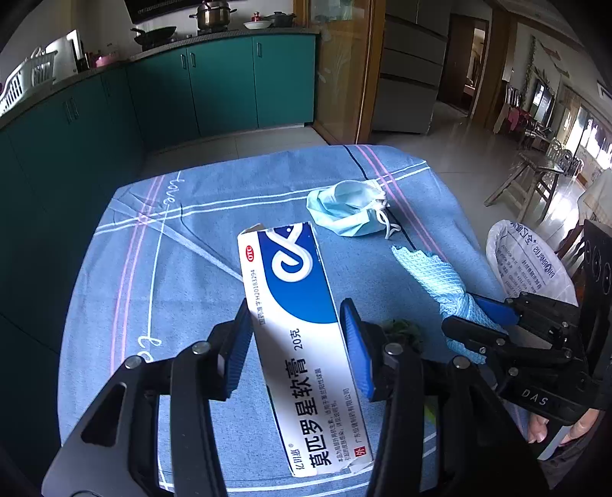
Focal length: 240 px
Q: Compare the depth of the spot at pixel (x=416, y=72) and the spot at pixel (x=293, y=390); which is closer to the camera?
[A] the spot at pixel (x=293, y=390) [B] the spot at pixel (x=416, y=72)
A: [A]
Q: Work out how much farther the spot at pixel (x=408, y=140) lies from the camera than the spot at pixel (x=479, y=284) does.
[A] 142 centimetres [B] 57 centimetres [C] 90 centimetres [D] 224 centimetres
A: [A]
Q: Tell me the distance from the camera to the spot at pixel (x=465, y=298).
[A] 14 centimetres [B] 26 centimetres
A: [A]
Q: Find the distance between the spot at pixel (x=389, y=366) and the camera.
[A] 1 centimetre [B] 4 centimetres [C] 2 centimetres [D] 7 centimetres
A: [D]
Q: How much distance separates the camera from the spot at pixel (x=320, y=421)?
[A] 24 centimetres [B] 8 centimetres [C] 14 centimetres
A: [B]
